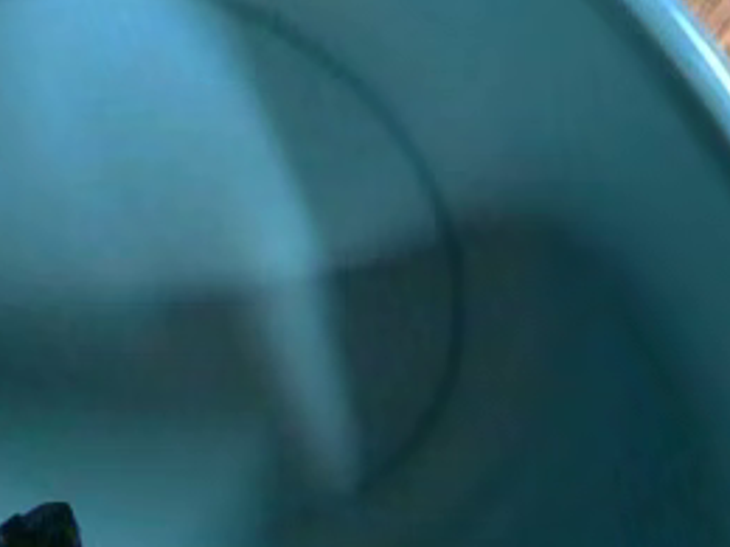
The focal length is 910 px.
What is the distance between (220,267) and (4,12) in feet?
0.153

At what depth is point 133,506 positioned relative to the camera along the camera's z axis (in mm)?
162

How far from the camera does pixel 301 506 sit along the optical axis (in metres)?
0.158

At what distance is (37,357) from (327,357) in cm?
4.8

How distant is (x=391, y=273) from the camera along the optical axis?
0.449ft

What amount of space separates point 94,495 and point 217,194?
6.1cm

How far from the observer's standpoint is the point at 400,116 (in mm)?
123

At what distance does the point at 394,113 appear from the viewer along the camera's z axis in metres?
0.123

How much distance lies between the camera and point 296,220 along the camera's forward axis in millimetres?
135

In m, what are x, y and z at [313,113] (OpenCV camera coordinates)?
(-0.007, -0.022, 0.126)

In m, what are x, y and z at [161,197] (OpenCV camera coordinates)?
(-0.030, -0.011, 0.136)

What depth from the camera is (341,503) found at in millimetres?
156

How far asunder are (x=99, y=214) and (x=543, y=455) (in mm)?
75

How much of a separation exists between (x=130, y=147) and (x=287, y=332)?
37 millimetres

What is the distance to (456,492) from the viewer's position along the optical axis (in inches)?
5.73

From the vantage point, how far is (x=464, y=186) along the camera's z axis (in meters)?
0.125

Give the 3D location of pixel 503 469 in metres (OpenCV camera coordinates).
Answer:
(0.021, 0.030, 0.139)

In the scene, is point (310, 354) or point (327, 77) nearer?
point (327, 77)

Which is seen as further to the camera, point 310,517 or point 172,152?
point 310,517
